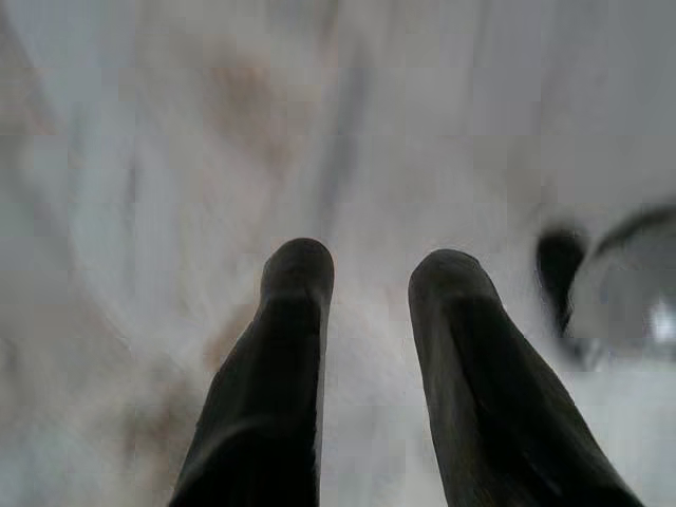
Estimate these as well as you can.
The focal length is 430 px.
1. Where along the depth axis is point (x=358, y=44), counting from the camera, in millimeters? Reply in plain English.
The z-distance from the camera to point (x=358, y=44) is 579 millimeters.
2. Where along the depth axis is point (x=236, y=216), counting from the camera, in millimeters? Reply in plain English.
The z-distance from the camera to point (x=236, y=216) is 656 millimeters.
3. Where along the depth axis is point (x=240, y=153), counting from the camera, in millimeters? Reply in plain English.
The z-distance from the camera to point (x=240, y=153) is 638 millimeters.
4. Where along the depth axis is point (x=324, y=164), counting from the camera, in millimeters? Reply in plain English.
The z-distance from the camera to point (x=324, y=164) is 615 millimeters.
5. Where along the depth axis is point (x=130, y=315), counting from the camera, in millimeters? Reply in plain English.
The z-distance from the camera to point (x=130, y=315) is 747 millimeters.
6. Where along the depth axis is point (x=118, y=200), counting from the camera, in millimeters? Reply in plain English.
The z-distance from the camera to point (x=118, y=200) is 736 millimeters.
